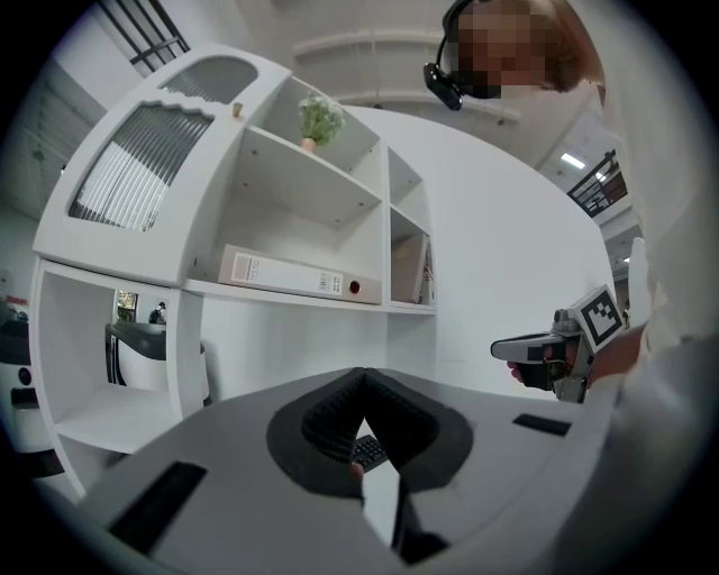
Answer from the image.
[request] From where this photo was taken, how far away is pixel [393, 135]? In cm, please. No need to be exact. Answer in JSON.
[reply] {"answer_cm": 104}
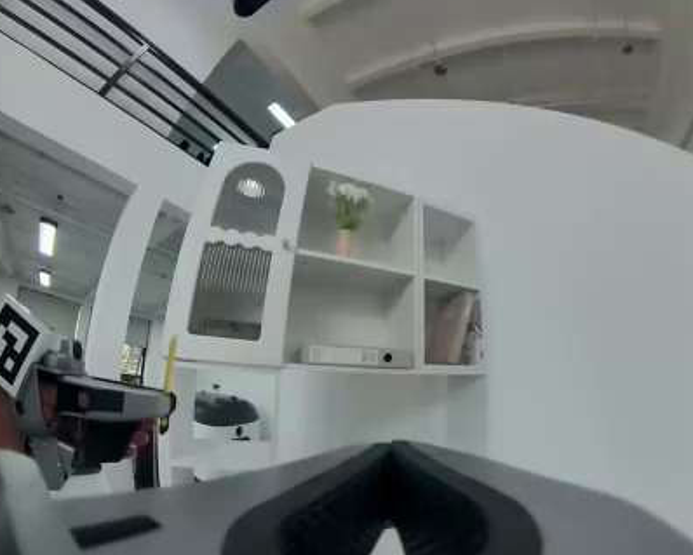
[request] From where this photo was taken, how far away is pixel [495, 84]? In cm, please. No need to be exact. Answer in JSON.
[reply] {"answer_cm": 325}
